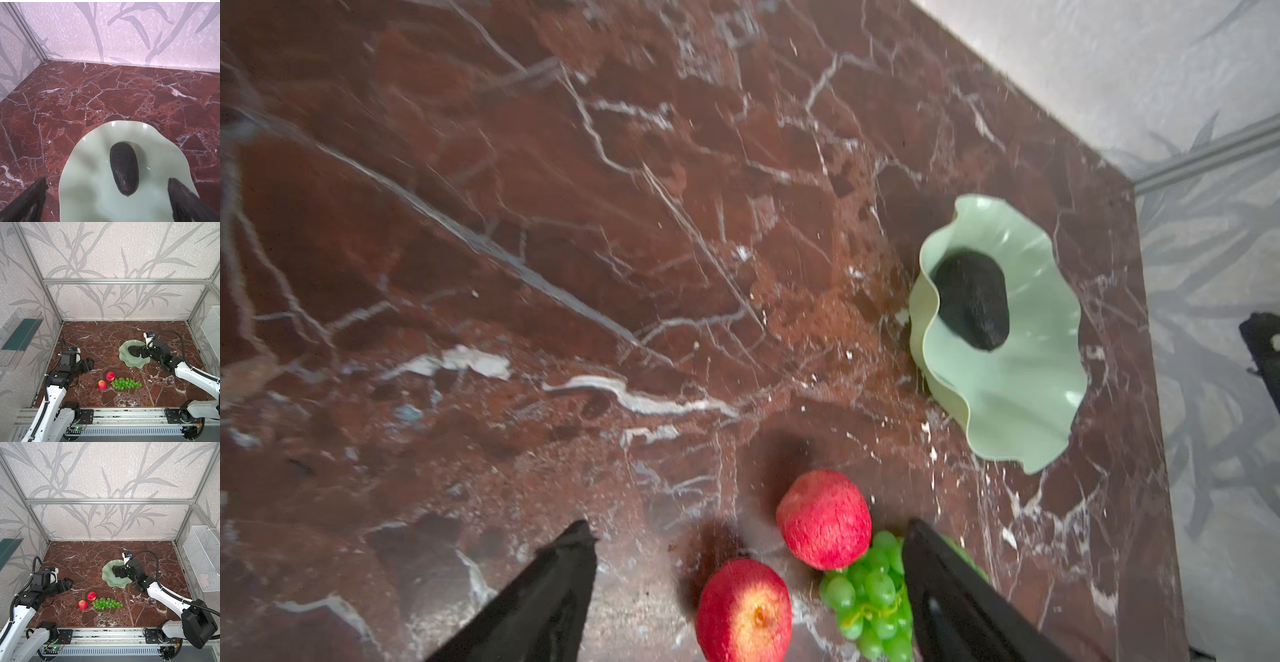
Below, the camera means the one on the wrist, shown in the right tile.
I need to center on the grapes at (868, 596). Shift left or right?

Right.

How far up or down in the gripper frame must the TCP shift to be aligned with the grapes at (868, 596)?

169 mm down.

